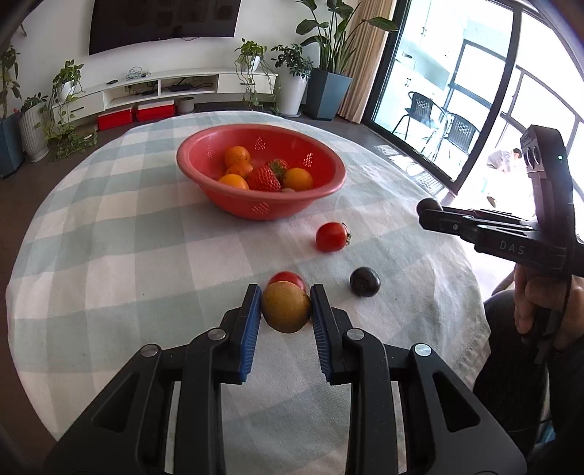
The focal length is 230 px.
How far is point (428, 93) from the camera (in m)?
1.83
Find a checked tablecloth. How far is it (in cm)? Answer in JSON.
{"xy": [146, 256], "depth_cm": 19.4}
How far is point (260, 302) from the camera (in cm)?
11.2
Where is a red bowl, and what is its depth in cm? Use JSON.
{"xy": [263, 210], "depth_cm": 22.7}
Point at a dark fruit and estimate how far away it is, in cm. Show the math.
Location: (365, 282)
Opposite edges: (365, 266), (365, 297)
Size in pixels = 297 - 266 = 31 px
Actual size: about 2.9 cm
Depth = focal length * actual size / size in pixels = 230 * 2.9 / 31 = 21.5 cm
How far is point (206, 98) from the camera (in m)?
1.95
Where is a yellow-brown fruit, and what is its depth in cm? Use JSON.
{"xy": [285, 309], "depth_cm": 10.4}
